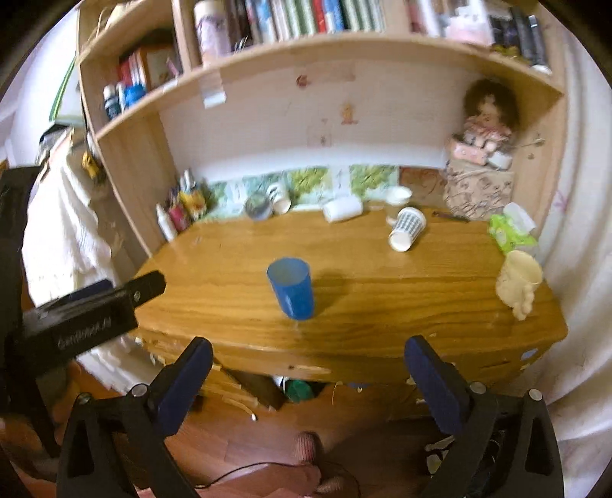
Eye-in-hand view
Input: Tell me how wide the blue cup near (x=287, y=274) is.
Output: 5.9 cm.
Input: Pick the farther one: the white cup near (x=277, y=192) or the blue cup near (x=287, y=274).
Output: The white cup.
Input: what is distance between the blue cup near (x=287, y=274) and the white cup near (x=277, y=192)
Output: 41.1 cm.
